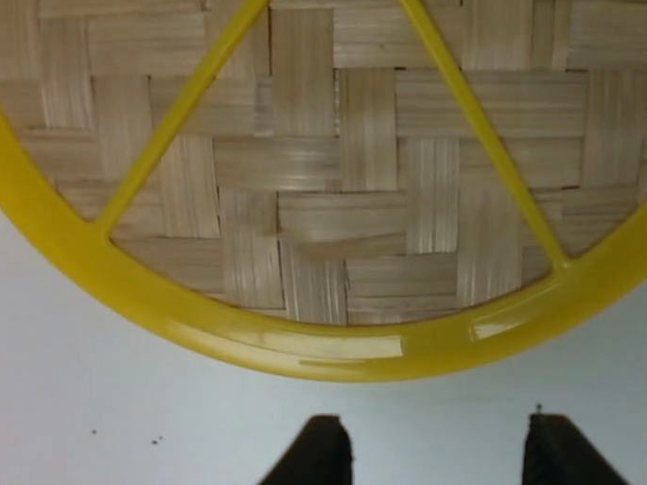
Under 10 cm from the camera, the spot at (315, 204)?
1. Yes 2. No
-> 2
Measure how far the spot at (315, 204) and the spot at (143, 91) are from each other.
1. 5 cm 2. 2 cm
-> 1
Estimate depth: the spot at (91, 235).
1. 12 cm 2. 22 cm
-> 2
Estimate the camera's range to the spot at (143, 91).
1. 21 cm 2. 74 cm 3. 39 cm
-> 1
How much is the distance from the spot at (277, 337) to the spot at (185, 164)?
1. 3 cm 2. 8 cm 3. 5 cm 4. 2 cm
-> 3
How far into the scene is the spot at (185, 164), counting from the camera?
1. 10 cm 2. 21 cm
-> 2
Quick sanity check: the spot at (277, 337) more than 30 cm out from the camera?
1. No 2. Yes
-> 1
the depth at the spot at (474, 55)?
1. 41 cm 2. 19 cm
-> 2
